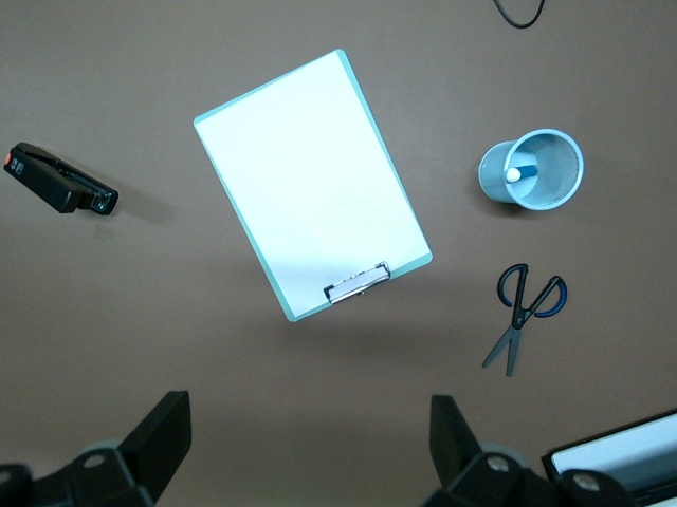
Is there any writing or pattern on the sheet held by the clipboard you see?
No, the sheet looks blank and plain white.
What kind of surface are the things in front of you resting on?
A plain brownish-grey flat surface
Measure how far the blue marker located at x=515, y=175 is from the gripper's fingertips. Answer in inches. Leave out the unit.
14.5
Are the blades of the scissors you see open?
Yes, slightly open
